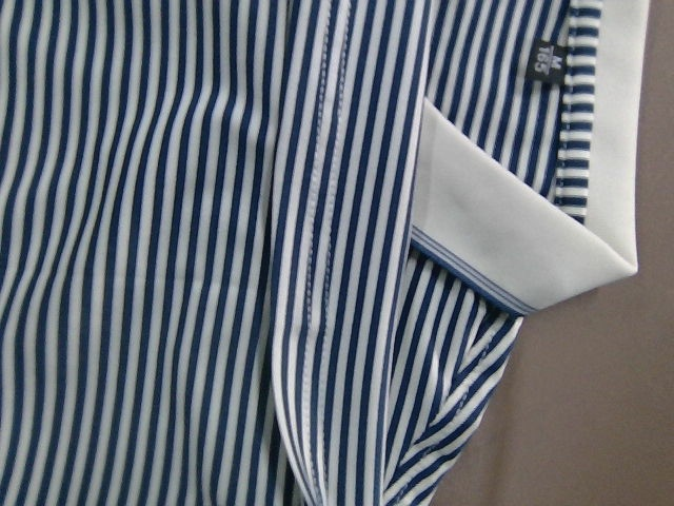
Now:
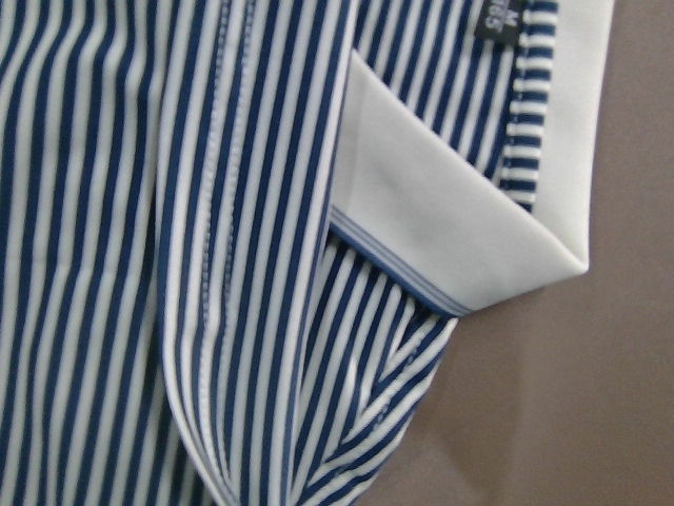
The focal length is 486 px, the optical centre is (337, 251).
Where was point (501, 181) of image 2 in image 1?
[556, 199]
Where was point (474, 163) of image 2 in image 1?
[531, 184]
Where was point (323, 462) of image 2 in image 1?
[413, 443]
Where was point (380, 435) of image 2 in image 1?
[462, 419]
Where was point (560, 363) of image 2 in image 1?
[617, 355]
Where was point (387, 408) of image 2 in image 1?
[466, 396]
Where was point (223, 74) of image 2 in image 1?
[323, 123]
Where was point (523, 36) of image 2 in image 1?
[568, 76]
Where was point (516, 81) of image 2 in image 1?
[563, 114]
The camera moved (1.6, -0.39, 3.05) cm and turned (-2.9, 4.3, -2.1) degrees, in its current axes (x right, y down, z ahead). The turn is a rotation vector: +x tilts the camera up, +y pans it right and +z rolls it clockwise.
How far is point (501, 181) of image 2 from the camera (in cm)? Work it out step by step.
In image 1: (556, 199)
Lens distortion: small
Corrected for the turn = (556, 199) rotated by (2.9, -4.3, 2.1) degrees = (517, 183)
Disparity in x = 517 - 501 = 16 px
Pixels from centre = 517 - 337 = 180 px
Depth = (focal length × move right - pixels from centre × move ahead) / disparity = (486 × 1.6 - 180 × 3.05) / 16 = (777.6 - 549) / 16 = 228.6 / 16 = 14.3 cm
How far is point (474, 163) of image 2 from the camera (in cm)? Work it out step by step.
In image 1: (531, 184)
Lens distortion: small
Corrected for the turn = (531, 184) rotated by (2.9, -4.3, 2.1) degrees = (494, 167)
Disparity in x = 494 - 474 = 20 px
Pixels from centre = 494 - 337 = 157 px
Depth = (focal length × move right - pixels from centre × move ahead) / disparity = (486 × 1.6 - 157 × 3.05) / 20 = (777.6 - 478.85) / 20 = 298.75 / 20 = 14.9 cm
